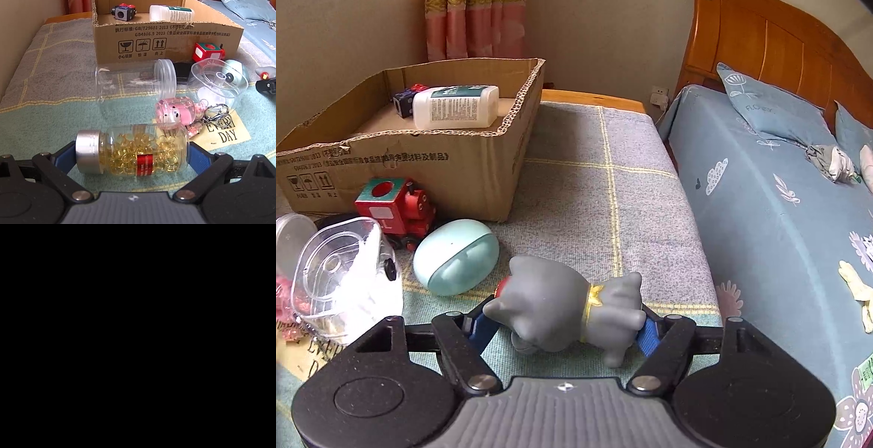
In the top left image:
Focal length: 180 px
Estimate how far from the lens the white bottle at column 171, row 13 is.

0.310 m

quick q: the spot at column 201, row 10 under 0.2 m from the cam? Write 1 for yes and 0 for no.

0

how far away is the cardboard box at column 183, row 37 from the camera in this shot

0.234 m

